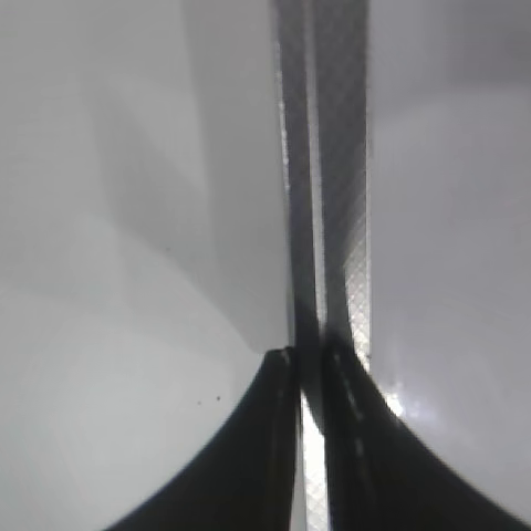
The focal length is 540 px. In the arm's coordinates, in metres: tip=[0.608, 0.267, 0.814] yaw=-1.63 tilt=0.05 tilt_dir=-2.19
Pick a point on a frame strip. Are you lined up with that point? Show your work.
Frame strip: pixel (340, 165)
Spot straight below the gripper: (310, 380)
Gap right in the image ~ 0.004 m
Gap up in the image ~ 0.052 m
Image right, in the arm's axes = (cos(yaw), sin(yaw)) = (cos(-1.63), sin(-1.63)) = (-0.059, -0.998)
Image up, in the arm's axes = (-sin(yaw), cos(yaw)) = (0.998, -0.059)
Move = gap right * image right + gap up * image up = 0.004 * (-0.059, -0.998) + 0.052 * (0.998, -0.059) = (0.052, -0.007) m
New position = tip + move = (0.608, 0.267) + (0.052, -0.007) = (0.660, 0.260) m
Length of the move = sqrt(0.052**2 + (-0.007)**2) = 0.052 m
Lined up (within 0.02 m)? 0.052 >= 0.02, so no
